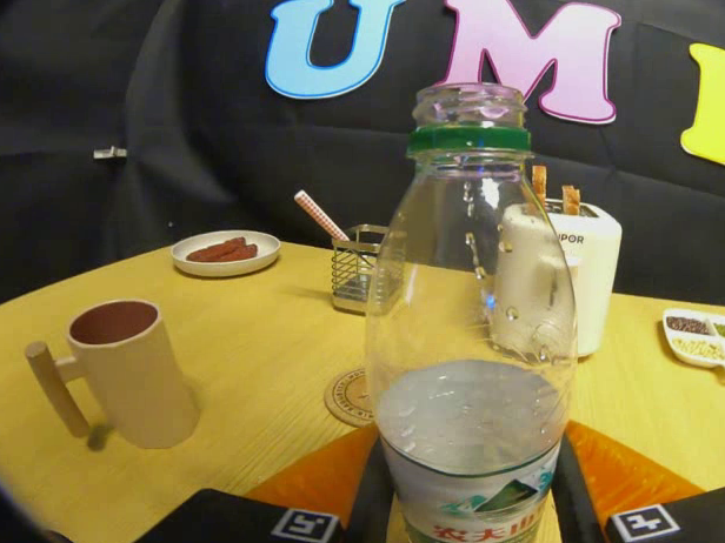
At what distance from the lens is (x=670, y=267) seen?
0.553 metres

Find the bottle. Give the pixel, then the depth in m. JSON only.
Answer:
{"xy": [470, 332], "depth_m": 0.088}

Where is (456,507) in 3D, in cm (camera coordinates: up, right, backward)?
(-8.2, 2.2, -9.4)

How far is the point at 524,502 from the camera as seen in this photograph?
0.301 feet

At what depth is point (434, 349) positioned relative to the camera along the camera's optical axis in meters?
0.091

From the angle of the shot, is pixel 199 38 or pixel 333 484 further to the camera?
pixel 199 38

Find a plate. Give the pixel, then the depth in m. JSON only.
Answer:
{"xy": [226, 253], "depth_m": 0.644}

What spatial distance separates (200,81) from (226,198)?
1.225 ft

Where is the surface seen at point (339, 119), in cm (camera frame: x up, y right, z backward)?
(34.1, -6.2, -71.5)

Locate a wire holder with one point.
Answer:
(354, 269)

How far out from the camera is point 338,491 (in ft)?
0.314

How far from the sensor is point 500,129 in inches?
3.30

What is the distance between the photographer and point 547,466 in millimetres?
92

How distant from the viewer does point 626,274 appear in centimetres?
59.1

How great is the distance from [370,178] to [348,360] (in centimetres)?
48.4

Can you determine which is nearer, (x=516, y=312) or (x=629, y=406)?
(x=516, y=312)

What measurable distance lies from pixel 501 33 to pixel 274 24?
52.7 centimetres

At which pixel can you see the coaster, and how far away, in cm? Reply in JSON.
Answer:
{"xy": [348, 397], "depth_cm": 28.2}

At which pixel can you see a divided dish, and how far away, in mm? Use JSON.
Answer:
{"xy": [719, 339], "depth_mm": 306}

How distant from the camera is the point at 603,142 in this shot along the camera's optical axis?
53.4 centimetres

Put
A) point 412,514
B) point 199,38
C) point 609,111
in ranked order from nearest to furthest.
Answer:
point 412,514, point 609,111, point 199,38

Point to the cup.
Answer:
(126, 374)
